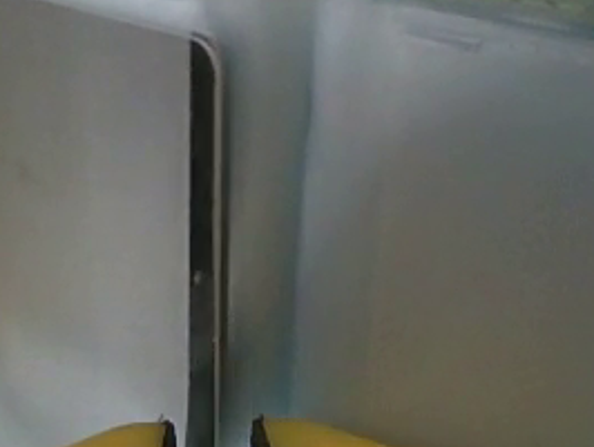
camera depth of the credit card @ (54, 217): 0.111 m
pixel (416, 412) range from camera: 0.091 m
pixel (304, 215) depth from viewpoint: 0.089 m
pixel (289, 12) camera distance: 0.081 m
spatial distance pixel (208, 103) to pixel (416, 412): 0.037 m
